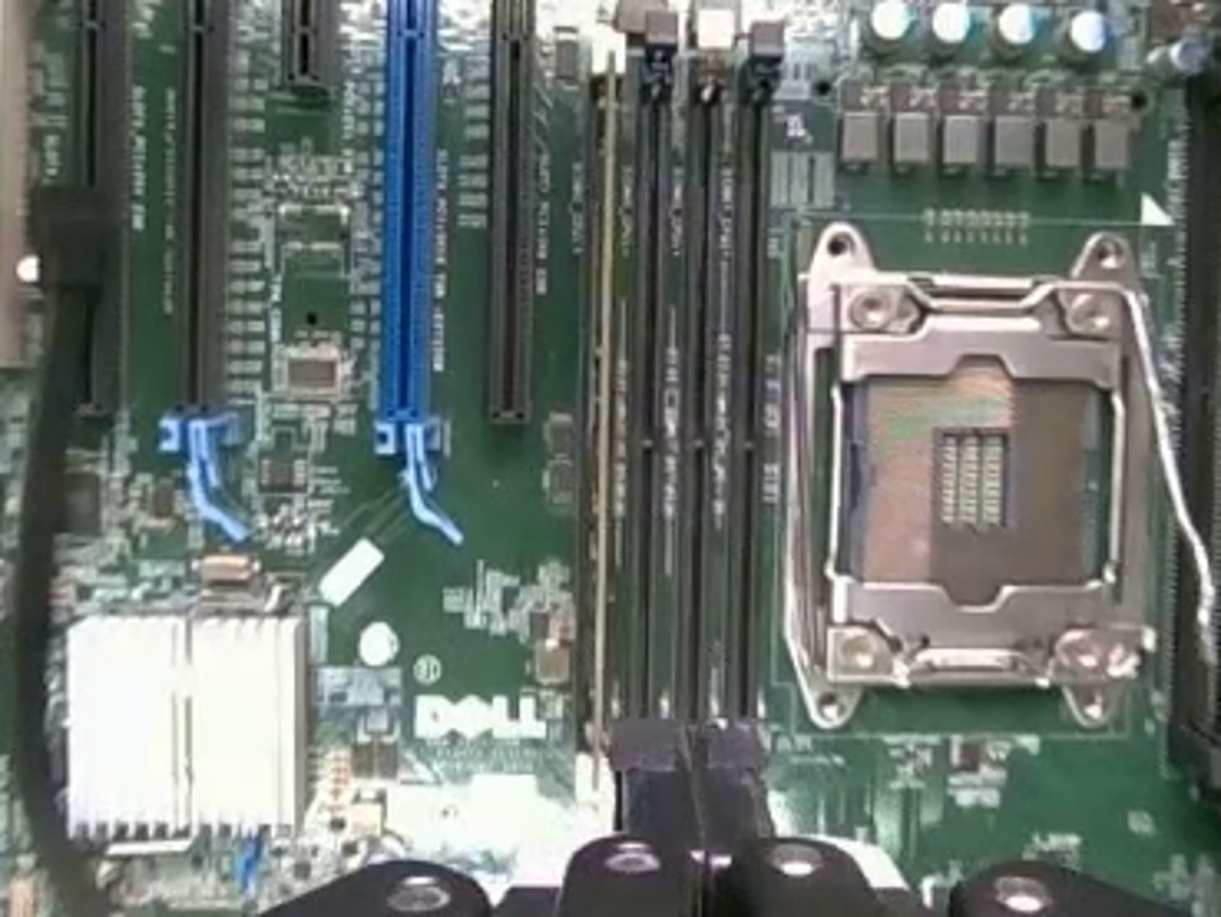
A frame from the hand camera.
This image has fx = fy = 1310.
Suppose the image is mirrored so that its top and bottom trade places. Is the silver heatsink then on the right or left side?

Left

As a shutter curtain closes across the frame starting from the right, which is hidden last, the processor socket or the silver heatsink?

The silver heatsink

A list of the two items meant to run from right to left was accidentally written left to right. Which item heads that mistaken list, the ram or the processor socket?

The ram

